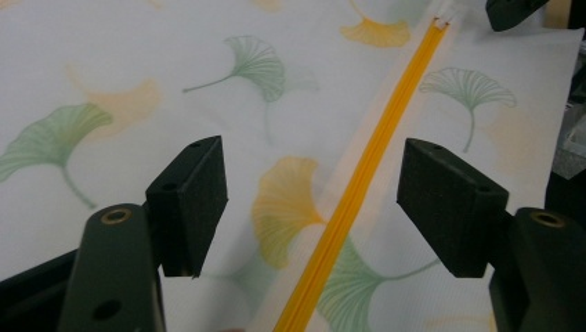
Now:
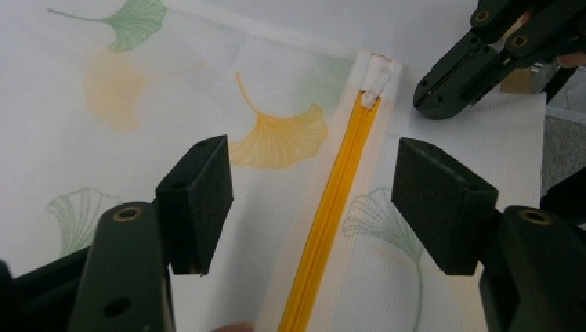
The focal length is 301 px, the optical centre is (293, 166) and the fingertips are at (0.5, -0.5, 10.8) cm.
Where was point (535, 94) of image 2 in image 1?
[572, 30]
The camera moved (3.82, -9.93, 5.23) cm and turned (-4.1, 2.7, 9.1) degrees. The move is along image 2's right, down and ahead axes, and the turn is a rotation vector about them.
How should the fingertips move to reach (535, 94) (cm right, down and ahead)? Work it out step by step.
Match in image 1: (572, 30)
Lens distortion: small
With the camera's turn undone = (572, 30) rotated by (4.1, -2.7, -9.1) degrees = (531, -33)
Parallax in y = -33 - 94 = -127 px
Pixels from centre = -33 - 166 = -199 px
Depth = (focal length * move down - pixels from centre * move ahead) / parallax = (301 * (-9.93) - (-199) * 5.23) / (-127) = (-2988.93 - (-1040.77)) / (-127) = -1948.16 / (-127) = 15.3 cm
Right of the camera ≈ 12.5 cm
Down from the camera ≈ -3.7 cm
Offset = (right, down, depth) - fingertips = (12.5, -3.7, 15.3) - (0.5, -0.5, 10.8) = (12.0, -3.2, 4.5) cm
Is that point where the fingertips would close? no
